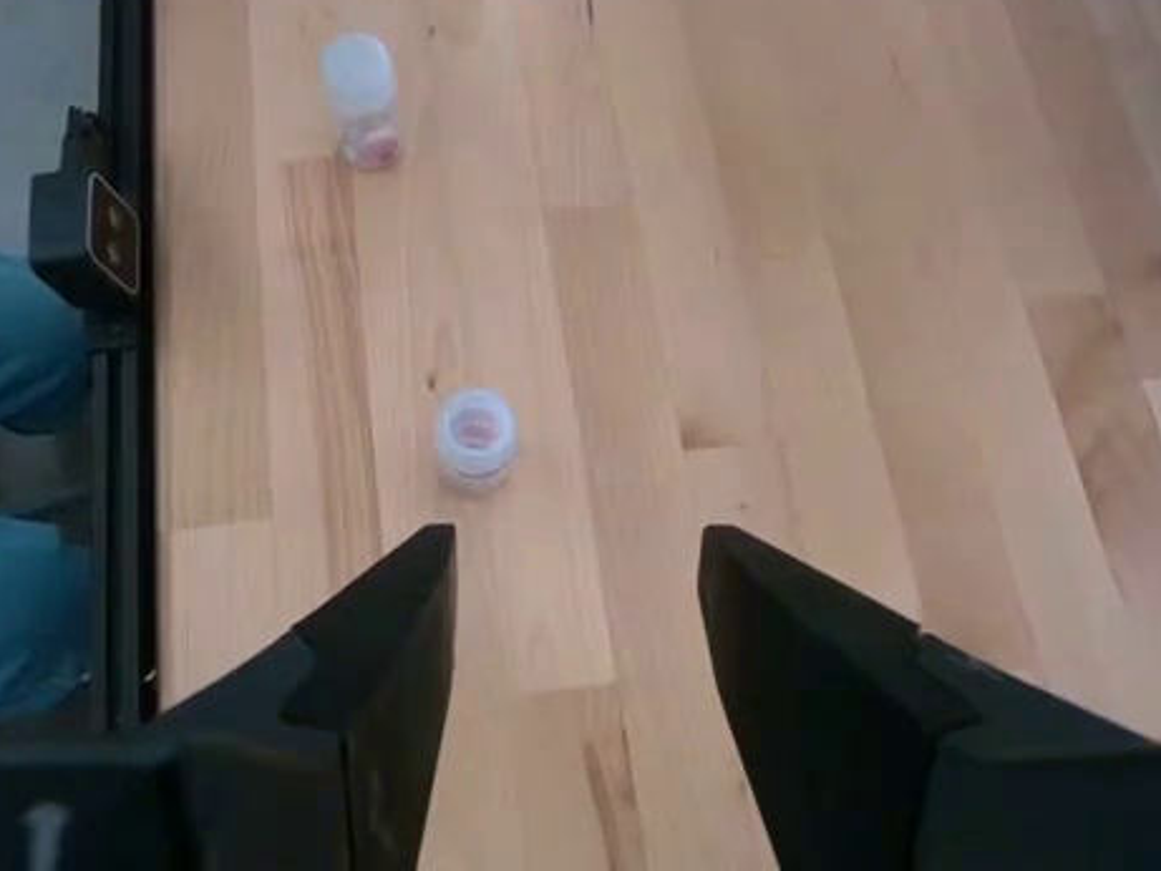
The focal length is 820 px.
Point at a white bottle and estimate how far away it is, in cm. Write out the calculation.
Position in the image: (358, 69)
Endpoints: (353, 33), (372, 167)
Size in the image = sqrt((372 - 353)**2 + (167 - 33)**2) = 135 px
Physical size ~ 6.4 cm
Depth = focal length * physical size / size in the image = 820 * 6.4 / 135 = 38.9 cm
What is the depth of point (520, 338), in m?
0.390
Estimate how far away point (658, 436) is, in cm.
37.9
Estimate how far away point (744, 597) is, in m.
0.093
